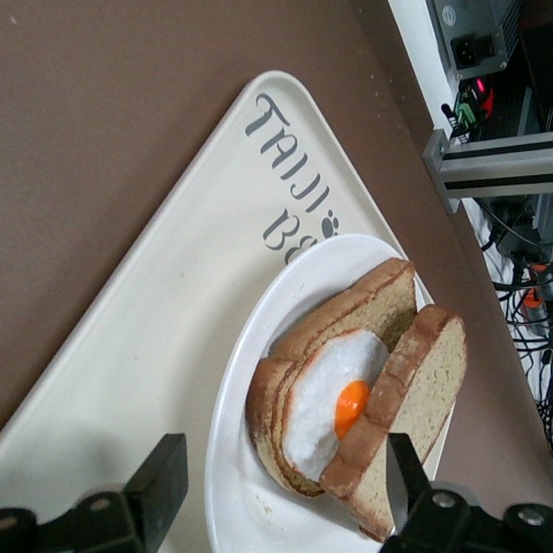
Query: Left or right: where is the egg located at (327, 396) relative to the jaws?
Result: right
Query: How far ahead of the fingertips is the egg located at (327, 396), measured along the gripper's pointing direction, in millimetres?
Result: 83 millimetres
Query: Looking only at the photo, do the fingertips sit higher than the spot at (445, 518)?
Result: yes
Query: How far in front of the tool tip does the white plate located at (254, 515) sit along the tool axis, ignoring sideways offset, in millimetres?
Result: 84 millimetres
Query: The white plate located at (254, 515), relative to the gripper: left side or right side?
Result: left
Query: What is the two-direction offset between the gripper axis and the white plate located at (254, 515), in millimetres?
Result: left by 25 millimetres, then down by 80 millimetres
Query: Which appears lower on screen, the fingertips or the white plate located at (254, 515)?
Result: the white plate located at (254, 515)
